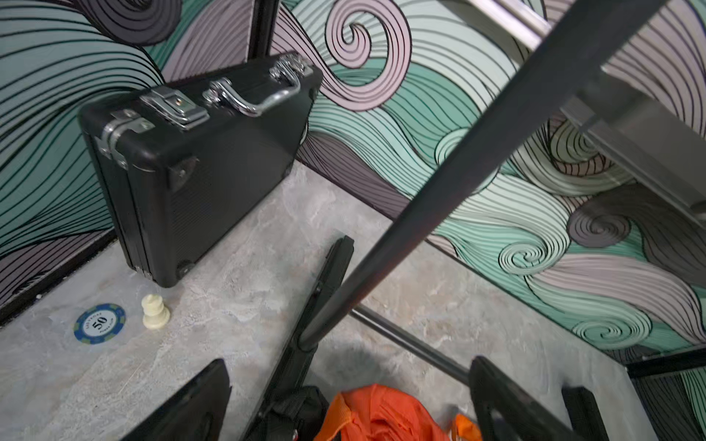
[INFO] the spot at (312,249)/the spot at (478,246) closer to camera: The spot at (312,249).
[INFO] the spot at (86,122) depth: 168 mm.
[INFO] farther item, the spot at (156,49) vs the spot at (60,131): The spot at (156,49).
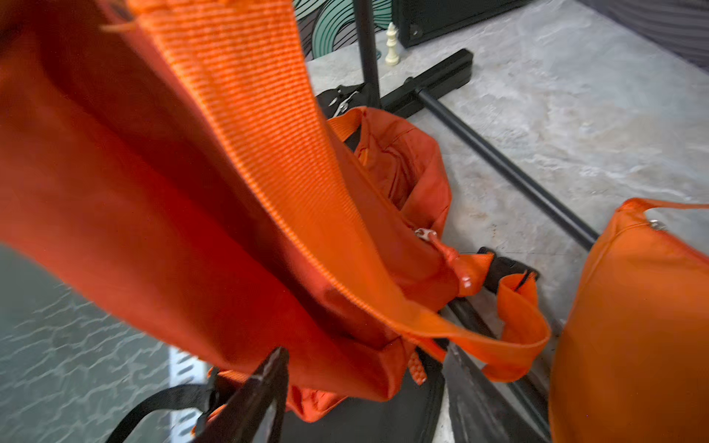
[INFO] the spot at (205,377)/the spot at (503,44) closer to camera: The spot at (205,377).
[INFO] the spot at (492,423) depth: 63 mm.
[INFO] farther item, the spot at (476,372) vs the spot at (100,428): The spot at (100,428).
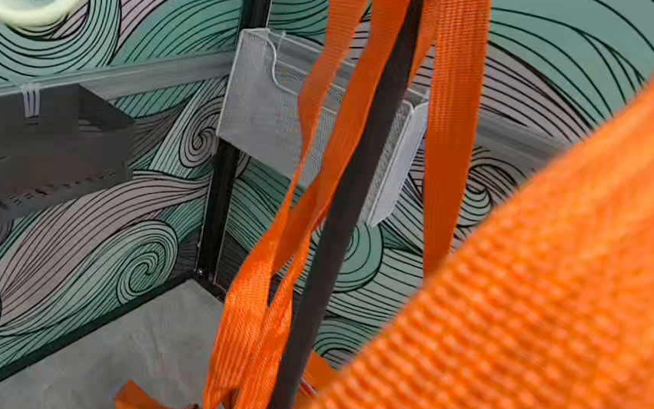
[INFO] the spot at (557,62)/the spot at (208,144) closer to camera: The spot at (557,62).
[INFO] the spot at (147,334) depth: 802 mm.
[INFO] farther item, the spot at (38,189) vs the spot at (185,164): The spot at (185,164).
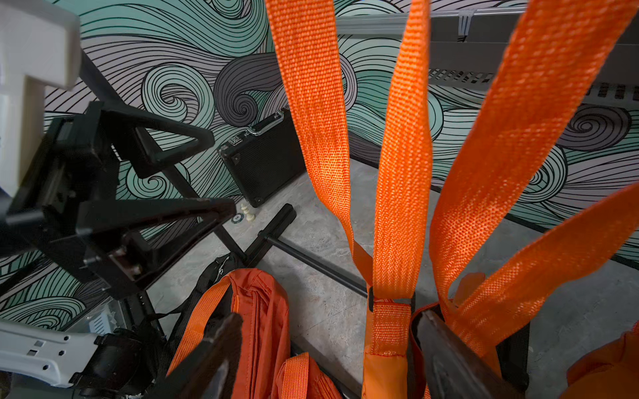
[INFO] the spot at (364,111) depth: 719 mm.
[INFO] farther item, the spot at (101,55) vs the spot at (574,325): The spot at (101,55).
